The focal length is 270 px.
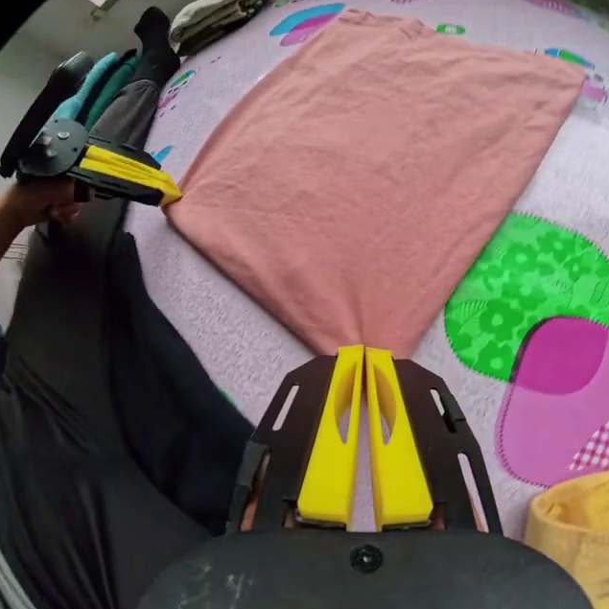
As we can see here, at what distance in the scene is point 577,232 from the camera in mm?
148

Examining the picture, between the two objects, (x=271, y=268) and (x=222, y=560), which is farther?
(x=271, y=268)

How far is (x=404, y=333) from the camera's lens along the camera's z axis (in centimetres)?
19.3

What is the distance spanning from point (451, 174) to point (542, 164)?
0.313ft

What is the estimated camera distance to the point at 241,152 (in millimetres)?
296

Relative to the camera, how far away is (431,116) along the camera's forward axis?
0.690ft

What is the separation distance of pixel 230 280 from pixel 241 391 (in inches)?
4.32

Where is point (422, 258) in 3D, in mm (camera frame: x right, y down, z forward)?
(91, -39, 198)

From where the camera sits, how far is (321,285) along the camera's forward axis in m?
0.225

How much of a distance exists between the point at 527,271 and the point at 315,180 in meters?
0.203

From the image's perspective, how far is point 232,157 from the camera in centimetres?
30.1

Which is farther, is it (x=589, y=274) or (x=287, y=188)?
(x=287, y=188)

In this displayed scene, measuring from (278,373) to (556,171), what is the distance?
0.320m

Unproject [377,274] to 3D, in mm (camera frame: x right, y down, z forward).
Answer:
(57, -25, 210)

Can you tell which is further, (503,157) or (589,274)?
(503,157)

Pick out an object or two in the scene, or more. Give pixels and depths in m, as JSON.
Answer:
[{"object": "pink short sleeve", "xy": [385, 157], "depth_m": 0.224}]

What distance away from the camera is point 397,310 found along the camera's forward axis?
19.9 centimetres

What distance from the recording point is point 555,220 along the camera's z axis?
15.8 cm
